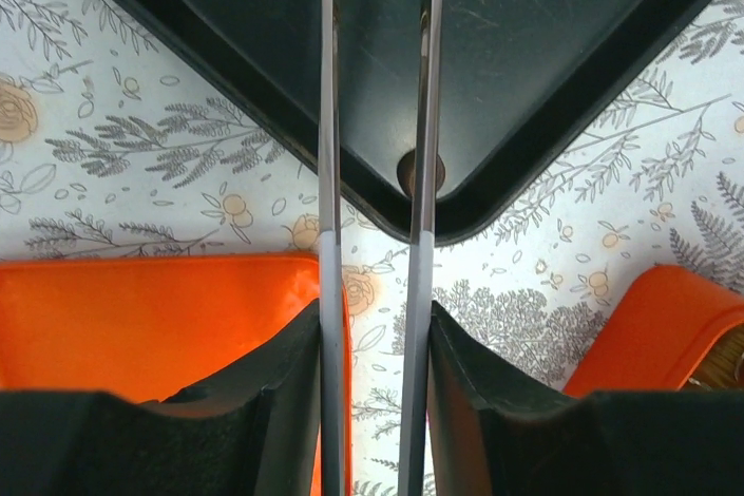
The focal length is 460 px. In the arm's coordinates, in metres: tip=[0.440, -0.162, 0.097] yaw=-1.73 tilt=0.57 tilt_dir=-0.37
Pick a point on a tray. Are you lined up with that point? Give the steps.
Tray: pixel (547, 48)
Where the gripper would land: (355, 230)
Offset right in the picture ≈ 0.090 m
Offset up in the picture ≈ 0.087 m
Picture right, in the arm's axes = (cos(yaw), sin(yaw)) = (cos(-1.73), sin(-1.73)) = (-0.159, -0.987)
Picture up, in the arm's axes = (-sin(yaw), cos(yaw)) = (0.987, -0.159)
Move = offset right · picture right + offset up · picture up = 0.090 · (-0.159, -0.987) + 0.087 · (0.987, -0.159) = (0.072, -0.103) m
New position = tip + move = (0.440, -0.162) + (0.072, -0.103) = (0.512, -0.265) m
Length of the move = √(0.072² + (-0.103)²) = 0.126 m
Lined up (within 0.02 m)? 0.126 ≥ 0.02, so no
